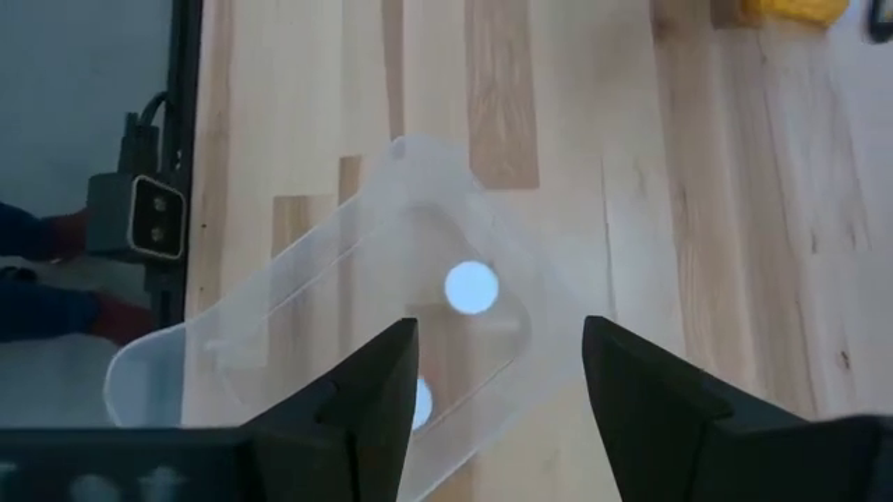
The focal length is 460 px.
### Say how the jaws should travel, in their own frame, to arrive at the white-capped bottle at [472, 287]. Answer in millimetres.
left 2; down 40; forward 110

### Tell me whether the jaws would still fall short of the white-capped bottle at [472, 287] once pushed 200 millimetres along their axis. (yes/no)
no

